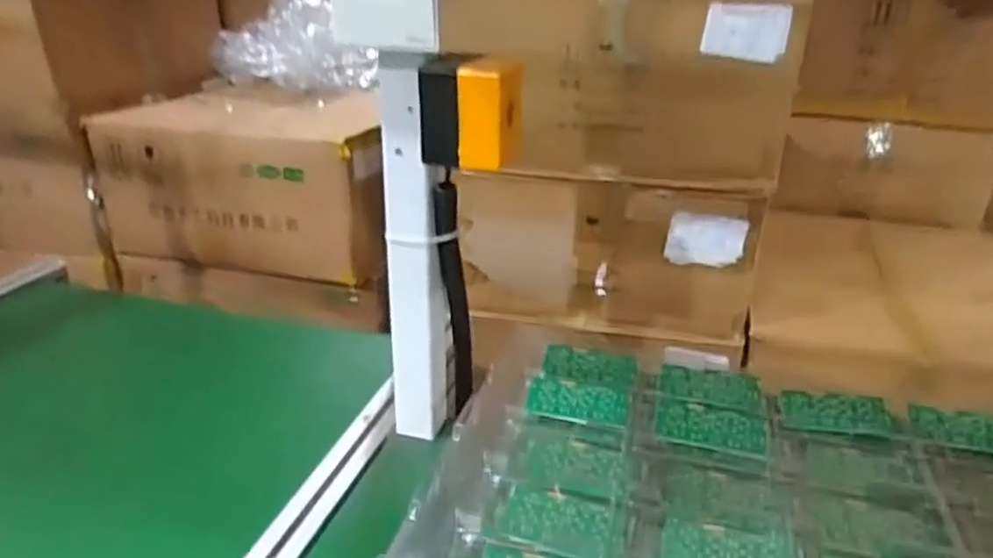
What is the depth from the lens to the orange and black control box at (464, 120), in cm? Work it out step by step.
Edge pixels: (469, 55), (469, 170)
Physical size across the line of sight ≈ 8.9 cm
Apparent size = 170 - 55 = 115 px
Focal length ≈ 710 px
Depth = focal length * physical size / apparent size = 710 * 8.9 / 115 = 54.9 cm
